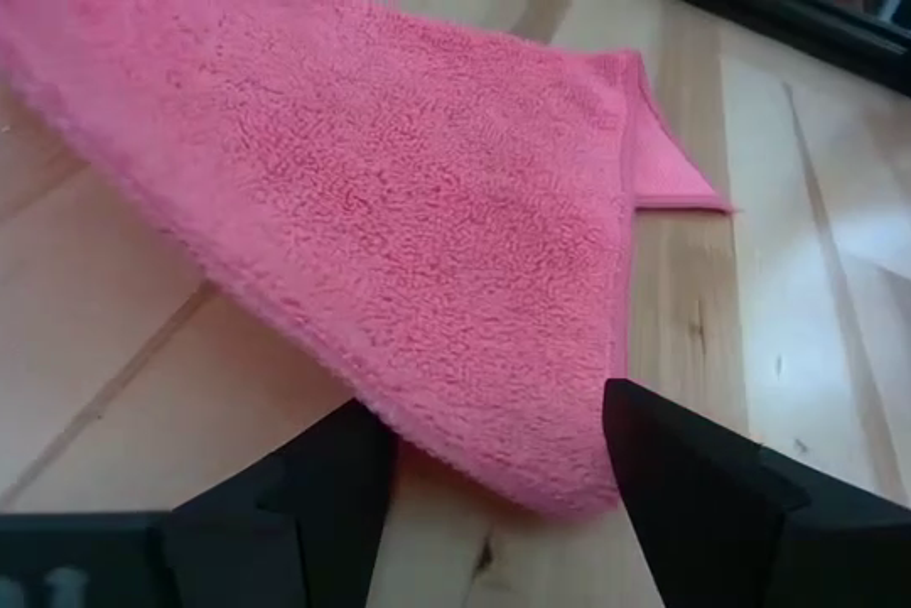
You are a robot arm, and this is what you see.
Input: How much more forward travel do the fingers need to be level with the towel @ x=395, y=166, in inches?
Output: 1.8 in
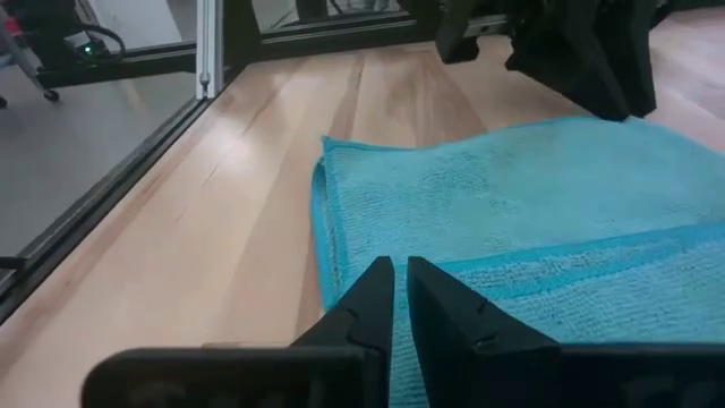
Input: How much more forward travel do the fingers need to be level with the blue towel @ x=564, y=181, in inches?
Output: 3.1 in
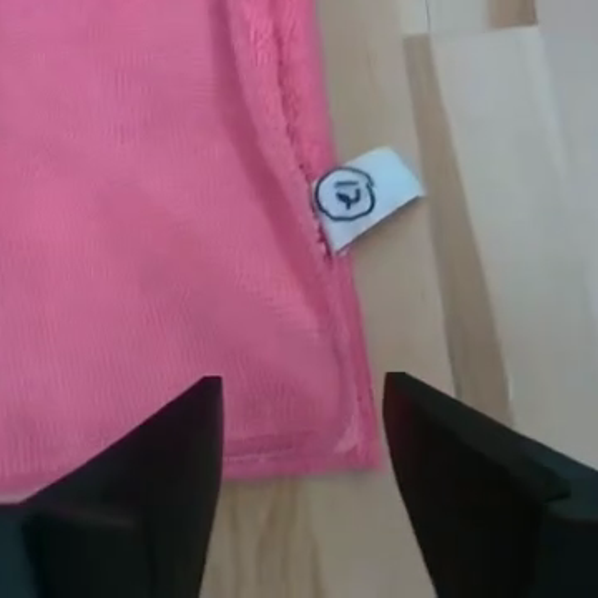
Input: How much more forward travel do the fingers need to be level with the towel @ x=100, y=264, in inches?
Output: 2.2 in
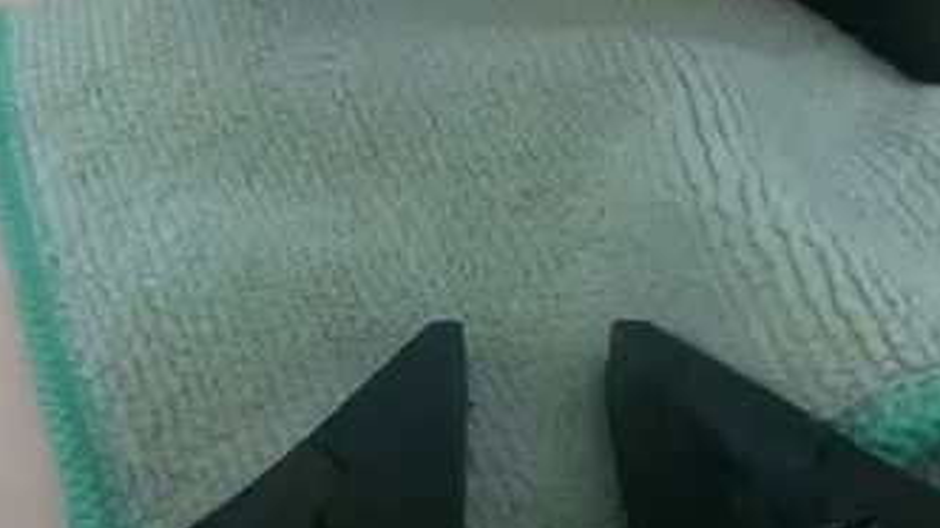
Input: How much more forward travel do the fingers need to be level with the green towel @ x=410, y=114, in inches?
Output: 1.8 in
